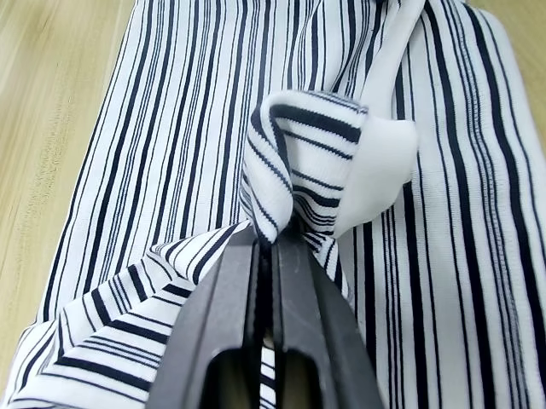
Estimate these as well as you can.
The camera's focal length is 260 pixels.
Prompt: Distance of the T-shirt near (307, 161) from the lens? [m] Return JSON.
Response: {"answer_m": 0.076}

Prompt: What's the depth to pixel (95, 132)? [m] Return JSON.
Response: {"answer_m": 0.193}

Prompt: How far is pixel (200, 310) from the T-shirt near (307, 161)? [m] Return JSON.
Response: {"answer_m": 0.050}

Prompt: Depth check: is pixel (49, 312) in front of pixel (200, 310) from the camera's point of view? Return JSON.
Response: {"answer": false}

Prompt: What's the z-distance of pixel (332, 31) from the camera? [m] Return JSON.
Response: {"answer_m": 0.156}

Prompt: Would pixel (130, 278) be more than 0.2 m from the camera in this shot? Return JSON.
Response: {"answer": false}

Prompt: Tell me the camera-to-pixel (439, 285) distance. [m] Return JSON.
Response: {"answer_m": 0.107}

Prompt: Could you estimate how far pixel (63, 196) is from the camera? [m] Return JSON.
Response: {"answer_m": 0.181}

